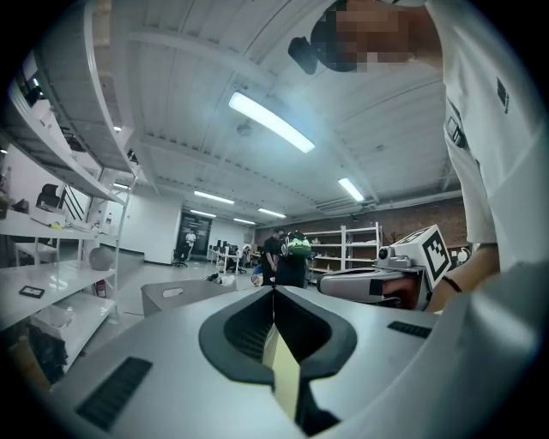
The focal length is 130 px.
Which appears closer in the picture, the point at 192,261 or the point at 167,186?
the point at 167,186

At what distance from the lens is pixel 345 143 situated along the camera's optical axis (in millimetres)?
1910

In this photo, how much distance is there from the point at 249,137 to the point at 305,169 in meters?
1.442

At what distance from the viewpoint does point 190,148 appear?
2.278 m

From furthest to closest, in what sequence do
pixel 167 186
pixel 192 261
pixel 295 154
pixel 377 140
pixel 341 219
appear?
pixel 192 261 > pixel 341 219 > pixel 167 186 > pixel 295 154 > pixel 377 140

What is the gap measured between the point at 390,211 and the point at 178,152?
5.860 meters

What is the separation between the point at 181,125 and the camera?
1.717 meters

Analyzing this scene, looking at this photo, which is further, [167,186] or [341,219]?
[341,219]

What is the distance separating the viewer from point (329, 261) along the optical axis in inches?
169.42

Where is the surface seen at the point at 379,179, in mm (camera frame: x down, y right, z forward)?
(-1061, 2664, 2659)

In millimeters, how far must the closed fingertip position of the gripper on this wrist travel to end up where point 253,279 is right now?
3738

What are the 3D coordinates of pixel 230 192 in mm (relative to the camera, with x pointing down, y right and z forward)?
(-1054, -1566, 4494)

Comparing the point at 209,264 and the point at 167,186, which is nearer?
the point at 167,186

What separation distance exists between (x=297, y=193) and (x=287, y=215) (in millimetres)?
1998

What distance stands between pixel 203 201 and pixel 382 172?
6256 mm

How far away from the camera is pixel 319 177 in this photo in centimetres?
308.1

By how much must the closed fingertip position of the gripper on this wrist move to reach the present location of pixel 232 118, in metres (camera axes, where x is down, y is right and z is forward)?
(-1.686, -0.654, 1.580)

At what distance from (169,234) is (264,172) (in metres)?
4.723

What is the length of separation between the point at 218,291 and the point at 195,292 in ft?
0.326

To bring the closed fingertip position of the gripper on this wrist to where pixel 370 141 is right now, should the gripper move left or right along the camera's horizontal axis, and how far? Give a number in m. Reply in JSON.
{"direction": "right", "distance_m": 1.633}

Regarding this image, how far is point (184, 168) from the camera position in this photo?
10.099 feet

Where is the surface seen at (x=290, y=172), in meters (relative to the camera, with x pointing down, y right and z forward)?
(-1.202, 0.407, 3.057)

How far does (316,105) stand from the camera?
4.421 feet

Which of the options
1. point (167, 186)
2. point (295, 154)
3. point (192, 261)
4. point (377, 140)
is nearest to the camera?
point (377, 140)

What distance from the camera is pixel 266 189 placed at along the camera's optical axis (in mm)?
4082

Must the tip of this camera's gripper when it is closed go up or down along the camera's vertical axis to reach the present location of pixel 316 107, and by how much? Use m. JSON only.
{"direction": "up", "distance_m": 1.610}

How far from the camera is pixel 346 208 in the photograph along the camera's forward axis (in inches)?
165.86
